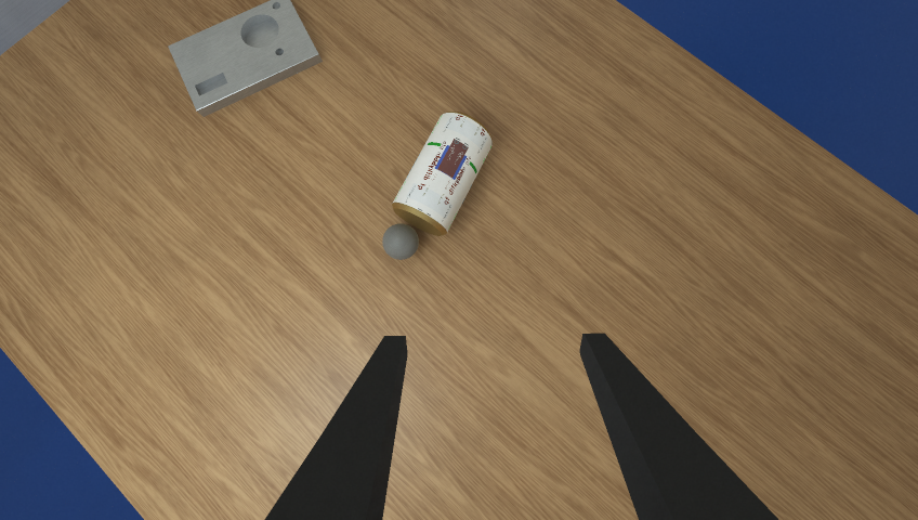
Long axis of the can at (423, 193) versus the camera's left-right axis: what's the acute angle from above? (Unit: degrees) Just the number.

64

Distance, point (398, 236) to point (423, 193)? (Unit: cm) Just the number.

5.4

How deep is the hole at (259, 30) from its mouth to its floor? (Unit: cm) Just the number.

1.2

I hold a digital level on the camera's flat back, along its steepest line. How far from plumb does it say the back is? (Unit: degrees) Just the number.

79

